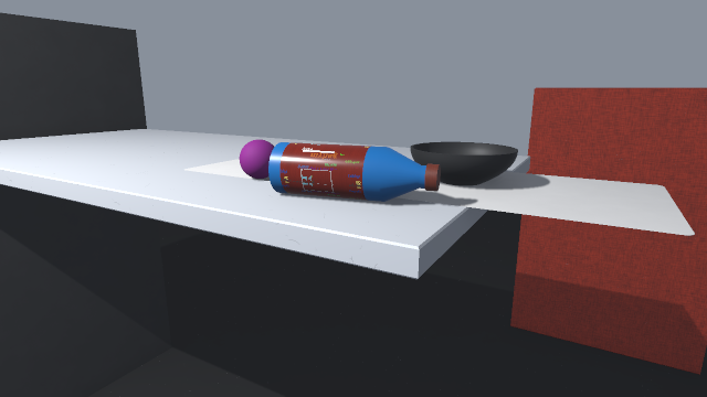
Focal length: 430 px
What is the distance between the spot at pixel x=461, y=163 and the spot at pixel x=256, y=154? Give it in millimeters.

about 276 mm

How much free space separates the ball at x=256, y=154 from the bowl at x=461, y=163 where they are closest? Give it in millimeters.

about 189 mm

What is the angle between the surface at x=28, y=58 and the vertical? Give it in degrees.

about 0 deg

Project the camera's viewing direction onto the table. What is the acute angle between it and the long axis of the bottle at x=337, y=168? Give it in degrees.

about 71 deg

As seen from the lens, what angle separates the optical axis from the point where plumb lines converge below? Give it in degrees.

about 76 deg

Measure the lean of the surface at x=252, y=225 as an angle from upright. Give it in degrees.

about 0 deg

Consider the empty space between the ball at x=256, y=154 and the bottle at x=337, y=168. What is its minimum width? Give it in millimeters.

about 52 mm

